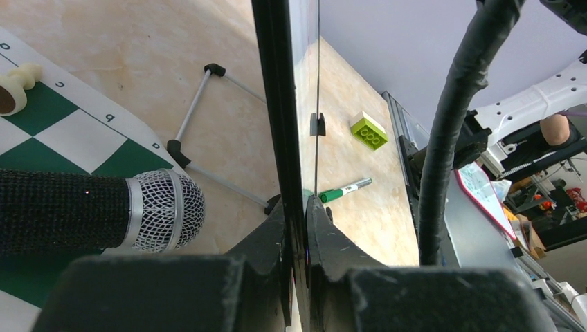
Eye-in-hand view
Seen from the camera, would moving rightward make the gripper's sideways miss of the pawn worse? Answer: Yes.
Should someone who says the microphone appears right of the gripper in the wrist camera view be corrected? Answer: Yes.
With x increasing rightward, is the step dx from the microphone to the image centre positive? Answer: Yes.
Which thirds line would the pawn have to cross the centre of the frame to reach: right or left? Answer: Right.
